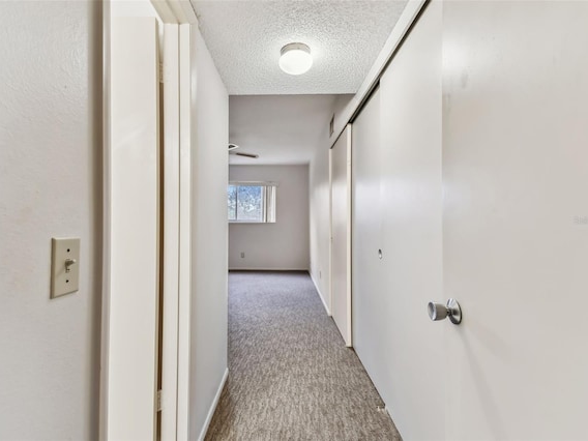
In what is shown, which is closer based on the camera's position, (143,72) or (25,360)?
(25,360)

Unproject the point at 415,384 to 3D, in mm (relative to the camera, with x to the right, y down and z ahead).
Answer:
(539, 734, 1307)

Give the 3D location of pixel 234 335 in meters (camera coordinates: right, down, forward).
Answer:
(-0.59, 1.13, 2.75)

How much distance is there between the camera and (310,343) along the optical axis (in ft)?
8.69

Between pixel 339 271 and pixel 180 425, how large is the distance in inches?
79.7

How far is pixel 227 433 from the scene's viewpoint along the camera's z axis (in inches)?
59.3

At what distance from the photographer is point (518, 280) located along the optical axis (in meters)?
0.58

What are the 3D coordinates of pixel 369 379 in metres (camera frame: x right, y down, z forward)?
(0.52, 1.13, 2.05)

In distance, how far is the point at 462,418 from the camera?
0.76m

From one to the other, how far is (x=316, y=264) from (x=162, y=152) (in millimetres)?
3952

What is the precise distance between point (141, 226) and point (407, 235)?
1.21 m

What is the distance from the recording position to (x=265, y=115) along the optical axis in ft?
10.9

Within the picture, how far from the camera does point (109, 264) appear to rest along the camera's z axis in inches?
26.3

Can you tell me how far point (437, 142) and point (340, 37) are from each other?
0.84m

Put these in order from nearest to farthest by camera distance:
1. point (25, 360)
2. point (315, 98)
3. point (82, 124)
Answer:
point (25, 360) → point (82, 124) → point (315, 98)

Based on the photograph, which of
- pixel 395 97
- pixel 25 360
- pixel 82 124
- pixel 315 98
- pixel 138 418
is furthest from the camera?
pixel 315 98

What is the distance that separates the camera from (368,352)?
2.09 m

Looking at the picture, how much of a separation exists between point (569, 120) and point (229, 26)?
144cm

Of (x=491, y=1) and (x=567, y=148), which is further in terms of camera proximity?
(x=491, y=1)

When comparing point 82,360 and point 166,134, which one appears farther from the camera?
point 166,134

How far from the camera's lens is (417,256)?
1.28 metres

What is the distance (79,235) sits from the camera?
1.90ft

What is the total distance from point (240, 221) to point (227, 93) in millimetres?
4437
